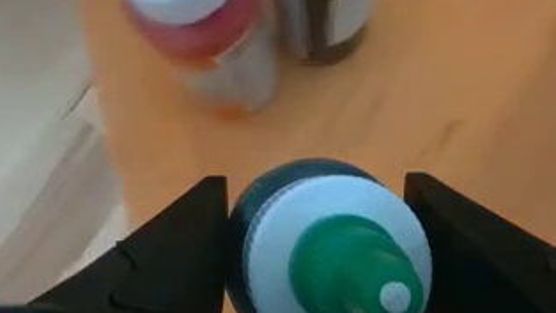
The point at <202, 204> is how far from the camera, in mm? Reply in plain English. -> Looking through the camera, the point at <202, 204> is about 91 mm away.
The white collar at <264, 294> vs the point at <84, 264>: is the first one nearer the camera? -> Yes
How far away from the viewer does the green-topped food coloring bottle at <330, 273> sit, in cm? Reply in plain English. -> The estimated depth of the green-topped food coloring bottle at <330, 273> from the camera is 7.9 cm.
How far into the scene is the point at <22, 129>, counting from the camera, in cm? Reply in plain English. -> The distance from the camera to the point at <22, 129> is 22.3 cm.
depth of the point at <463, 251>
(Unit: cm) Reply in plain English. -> The range from the camera to the point at <463, 251> is 7.8 cm.
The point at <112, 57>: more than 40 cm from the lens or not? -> No
